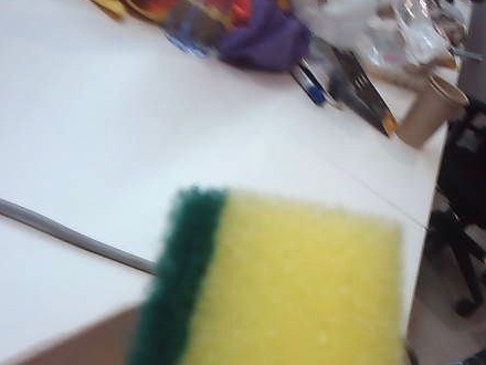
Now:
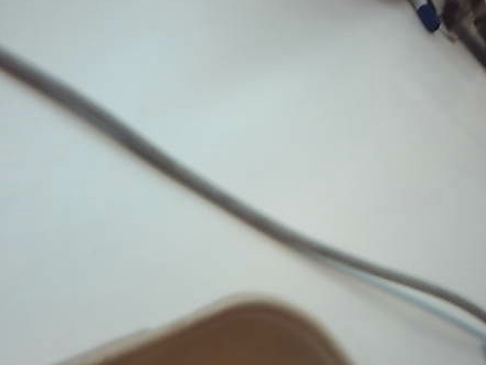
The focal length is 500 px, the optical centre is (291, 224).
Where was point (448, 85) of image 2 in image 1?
[338, 145]
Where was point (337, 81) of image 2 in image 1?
[235, 159]
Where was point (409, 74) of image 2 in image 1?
[300, 143]
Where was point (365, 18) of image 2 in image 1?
[258, 104]
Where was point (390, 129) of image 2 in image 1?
[284, 189]
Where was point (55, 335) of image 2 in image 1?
out of view
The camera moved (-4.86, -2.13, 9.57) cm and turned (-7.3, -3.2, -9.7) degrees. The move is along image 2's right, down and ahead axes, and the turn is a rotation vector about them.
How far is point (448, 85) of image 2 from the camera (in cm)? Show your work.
Match in image 1: (338, 145)
Lens distortion: small
Corrected for the turn = (338, 145) rotated by (7.3, 3.2, 9.7) degrees = (387, 89)
Parallax in x = 387 - 448 = -61 px
Pixels from centre = 387 - 291 = 96 px
Depth = (focal length * move right - pixels from centre * move ahead) / parallax = (500 * (-4.86) - 96 * 9.57) / (-61) = (-2430 - 918.72) / (-61) = -3348.72 / (-61) = 54.9 cm
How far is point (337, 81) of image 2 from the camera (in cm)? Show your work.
Match in image 1: (235, 159)
Lens distortion: small
Corrected for the turn = (235, 159) rotated by (7.3, 3.2, 9.7) degrees = (279, 87)
Parallax in x = 279 - 337 = -58 px
Pixels from centre = 279 - 291 = -12 px
Depth = (focal length * move right - pixels from centre * move ahead) / parallax = (500 * (-4.86) - (-12) * 9.57) / (-58) = (-2430 - (-114.84)) / (-58) = -2315.16 / (-58) = 39.9 cm
